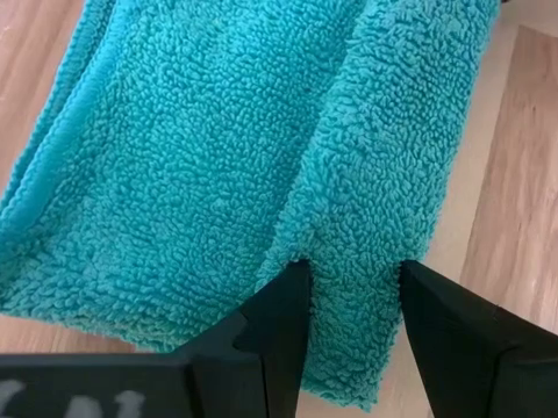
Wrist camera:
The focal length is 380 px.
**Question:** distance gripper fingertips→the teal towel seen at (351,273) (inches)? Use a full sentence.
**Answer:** The separation between the fingertips and the teal towel seen at (351,273) measures 0.2 in.

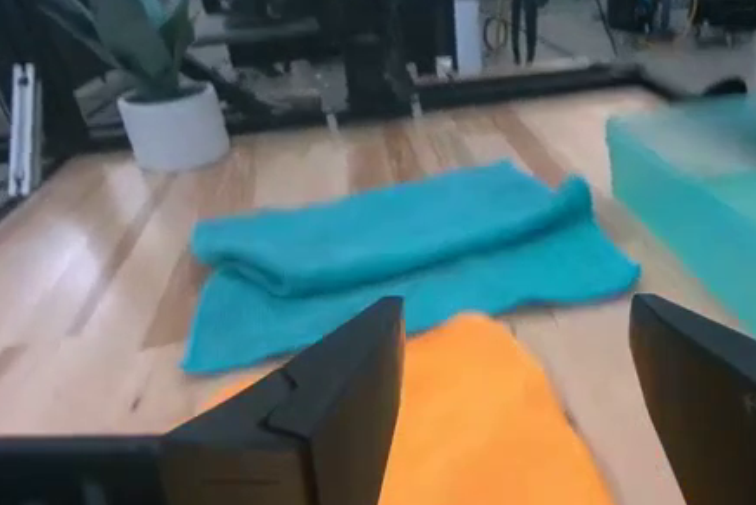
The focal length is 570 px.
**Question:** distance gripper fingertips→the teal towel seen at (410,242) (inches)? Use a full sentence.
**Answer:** The separation between the fingertips and the teal towel seen at (410,242) measures 11.6 in.

